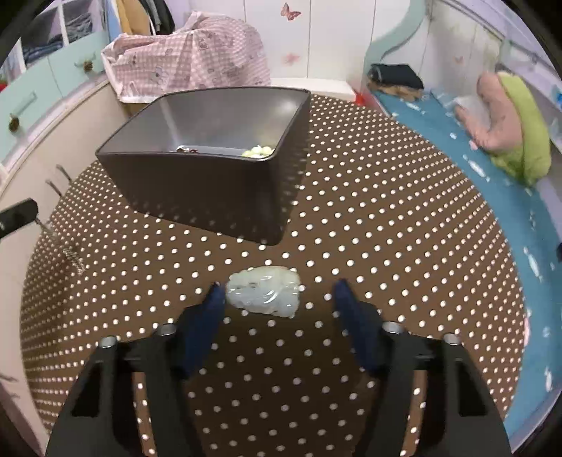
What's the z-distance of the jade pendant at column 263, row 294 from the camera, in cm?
12 centimetres

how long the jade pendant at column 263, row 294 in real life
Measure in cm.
4 centimetres

